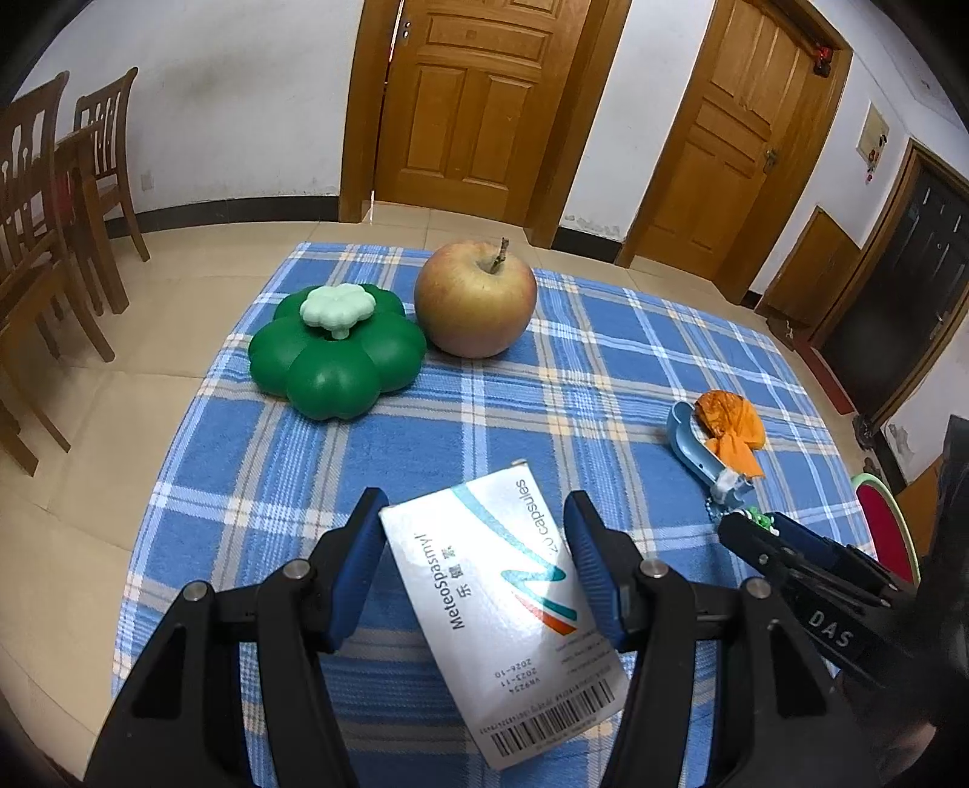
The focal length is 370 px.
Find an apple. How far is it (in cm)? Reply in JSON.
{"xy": [476, 294], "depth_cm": 18.2}
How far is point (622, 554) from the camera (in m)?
0.08
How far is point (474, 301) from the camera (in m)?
0.18
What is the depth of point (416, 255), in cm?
29.3
